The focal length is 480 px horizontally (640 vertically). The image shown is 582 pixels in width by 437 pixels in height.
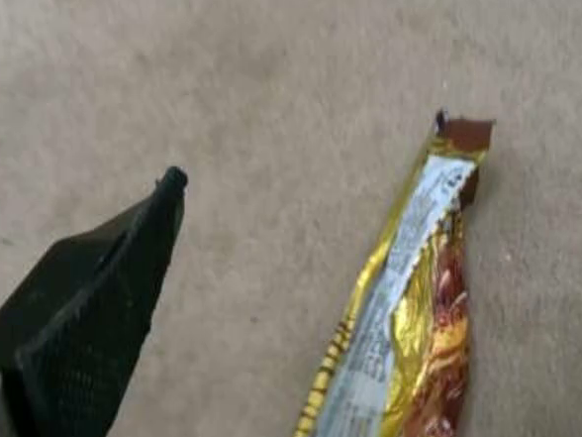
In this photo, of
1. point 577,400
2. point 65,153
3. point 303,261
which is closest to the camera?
point 577,400

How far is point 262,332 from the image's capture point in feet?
0.802

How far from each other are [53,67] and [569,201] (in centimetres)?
33.3

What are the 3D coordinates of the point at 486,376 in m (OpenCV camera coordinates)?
(0.090, 0.055, 0.214)

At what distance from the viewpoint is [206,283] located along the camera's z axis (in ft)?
0.857

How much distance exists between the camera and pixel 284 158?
289 millimetres

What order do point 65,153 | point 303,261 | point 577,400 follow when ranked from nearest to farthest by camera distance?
point 577,400 → point 303,261 → point 65,153

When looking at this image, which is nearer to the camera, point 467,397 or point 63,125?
point 467,397

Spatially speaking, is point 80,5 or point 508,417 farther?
point 80,5

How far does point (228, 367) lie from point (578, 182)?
19.8cm

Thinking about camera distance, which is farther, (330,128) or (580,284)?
(330,128)

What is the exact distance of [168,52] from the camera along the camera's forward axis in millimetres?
340

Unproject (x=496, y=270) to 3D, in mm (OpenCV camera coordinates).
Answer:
(104, 20, 234)

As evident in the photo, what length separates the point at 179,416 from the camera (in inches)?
9.22

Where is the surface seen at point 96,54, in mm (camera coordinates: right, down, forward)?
(-131, -84, 348)

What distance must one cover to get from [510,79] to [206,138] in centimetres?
19.1

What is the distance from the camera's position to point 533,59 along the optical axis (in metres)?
0.291

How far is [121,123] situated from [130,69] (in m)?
0.036

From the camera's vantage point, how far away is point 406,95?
0.295 m

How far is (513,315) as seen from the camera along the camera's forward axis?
0.733ft

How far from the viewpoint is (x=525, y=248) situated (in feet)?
0.773

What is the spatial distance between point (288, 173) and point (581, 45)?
0.657 feet

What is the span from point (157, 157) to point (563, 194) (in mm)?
234
